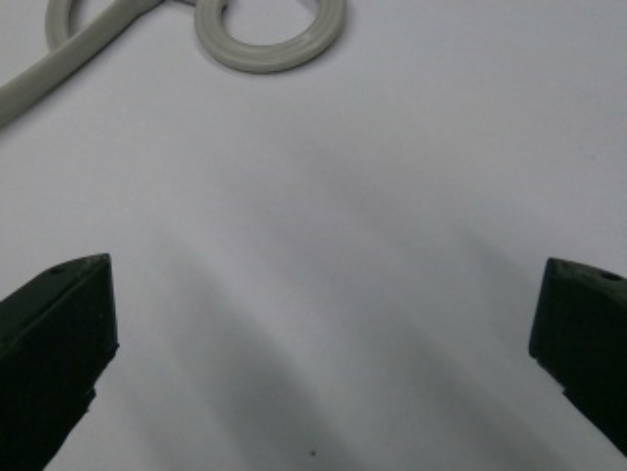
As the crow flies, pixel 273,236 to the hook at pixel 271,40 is 0.093 m.
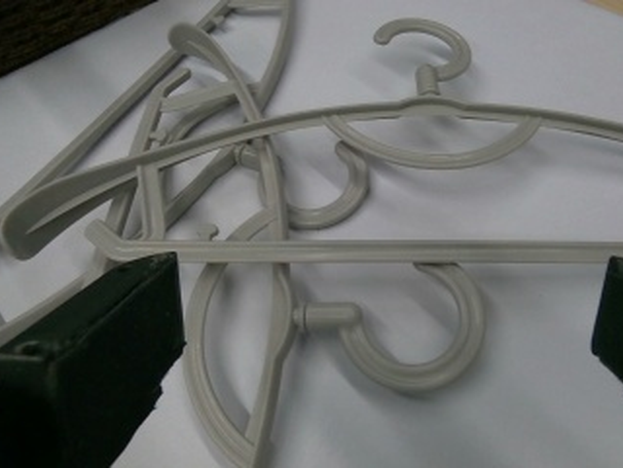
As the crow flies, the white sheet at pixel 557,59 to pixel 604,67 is 0.031 m.
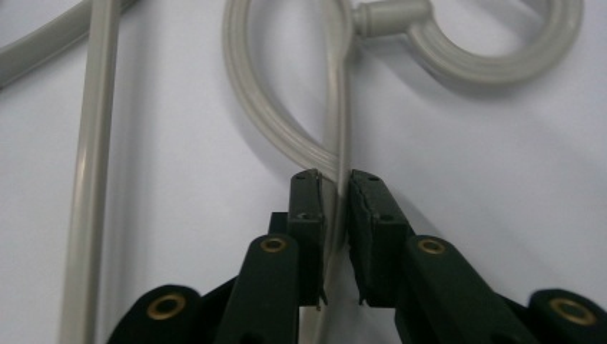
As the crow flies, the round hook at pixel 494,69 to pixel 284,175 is 0.092 m.
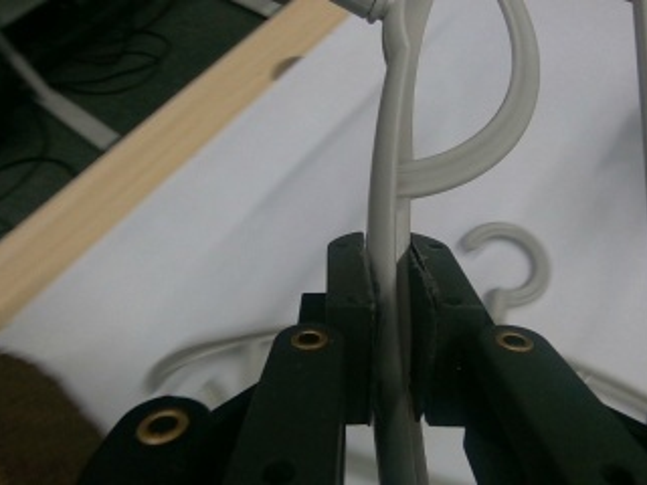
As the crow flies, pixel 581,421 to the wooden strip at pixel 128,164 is 0.462 m.
